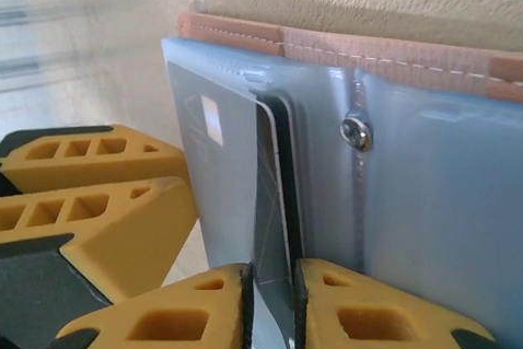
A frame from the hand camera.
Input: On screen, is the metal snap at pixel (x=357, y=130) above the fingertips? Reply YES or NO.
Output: YES
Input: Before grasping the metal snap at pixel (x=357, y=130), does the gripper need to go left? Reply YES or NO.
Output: NO
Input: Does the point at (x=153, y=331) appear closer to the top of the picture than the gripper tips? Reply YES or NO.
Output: NO
